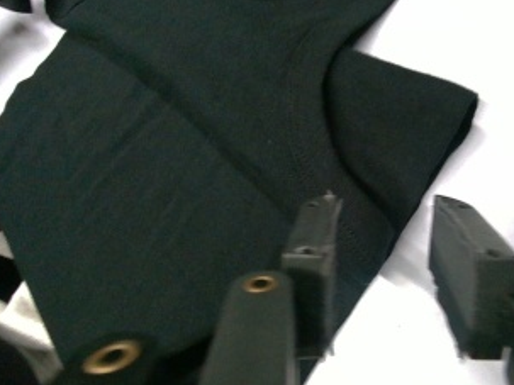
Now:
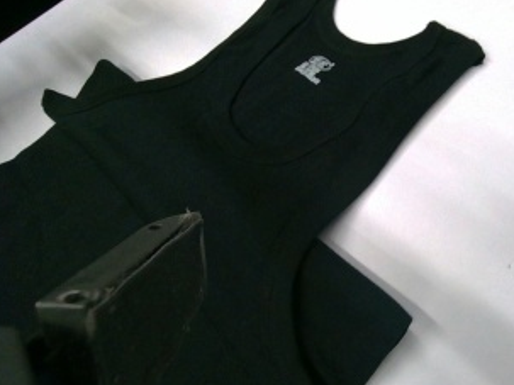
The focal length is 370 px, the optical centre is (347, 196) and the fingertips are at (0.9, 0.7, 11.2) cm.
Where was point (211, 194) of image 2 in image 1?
[217, 23]
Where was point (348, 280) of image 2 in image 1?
[389, 73]
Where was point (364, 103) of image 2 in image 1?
out of view
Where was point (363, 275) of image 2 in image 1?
[407, 67]
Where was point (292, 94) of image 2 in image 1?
out of view
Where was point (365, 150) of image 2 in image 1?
out of view
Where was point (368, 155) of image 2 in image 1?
out of view
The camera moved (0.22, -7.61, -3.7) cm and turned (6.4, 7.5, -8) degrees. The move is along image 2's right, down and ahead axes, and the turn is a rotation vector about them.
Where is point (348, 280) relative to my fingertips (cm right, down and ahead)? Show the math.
In image 1: (389, 73)
Lens distortion: small
Corrected for the turn = (389, 73) rotated by (-6.4, -7.5, 8) degrees = (353, 122)
Parallax in y = 122 − 280 = -158 px
Pixels from centre = 122 − 196 = -74 px
Depth = (focal length × move down − pixels from centre × move ahead) ÷ parallax = (370 × (-7.61) − (-74) × (-3.7)) ÷ (-158) = (-2815.7 − 273.8) ÷ (-158) = -3089.5 ÷ (-158) = 19.6 cm
Right of the camera = (x − centre x) × depth ÷ focal length = (348 − 347) × 19.6 ÷ 370 = 0.1 cm
Down from the camera = (y − centre y) × depth ÷ focal length = (280 − 196) × 19.6 ÷ 370 = 4.4 cm
From the fingertips = (right, down, depth) − fingertips = (0.1, 4.4, 19.6) − (0.9, 0.7, 11.2) = (-0.8, 3.7, 8.4) cm
Between the fingers? no
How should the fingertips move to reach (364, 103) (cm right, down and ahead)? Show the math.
In image 1: out of view, so can't triangulate
Estimated depth ≈ 25.8 cm
Right of the camera = (x − centre x) × depth ÷ focal length = (364 − 347) × 25.8 ÷ 370 = 1.2 cm
Down from the camera = (y − centre y) × depth ÷ focal length = (103 − 196) × 25.8 ÷ 370 = -6.5 cm
From the fingertips = (right, down, depth) − fingertips = (1.2, -6.5, 25.8) − (0.9, 0.7, 11.2) = (0.3, -7.2, 14.6) cm
Between the fingers? no
